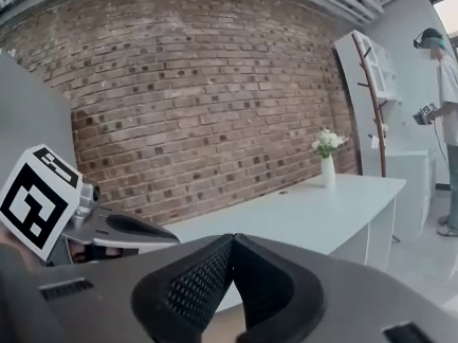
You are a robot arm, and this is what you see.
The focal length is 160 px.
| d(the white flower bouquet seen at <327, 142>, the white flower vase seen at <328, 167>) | 6.0in |
